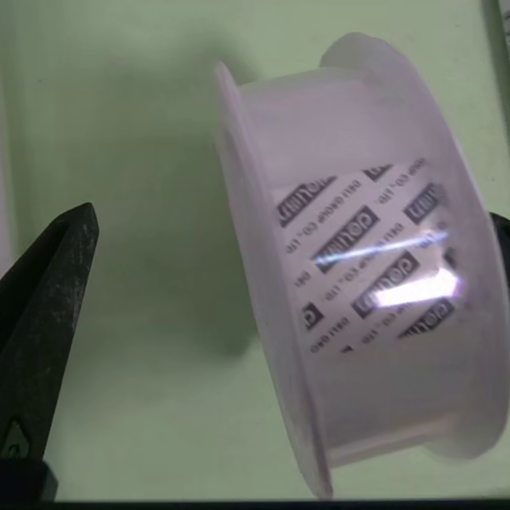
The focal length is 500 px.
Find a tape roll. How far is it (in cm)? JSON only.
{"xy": [370, 249], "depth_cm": 8.1}
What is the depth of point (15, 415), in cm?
7.5
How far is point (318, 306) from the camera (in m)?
0.078
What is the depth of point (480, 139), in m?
0.188
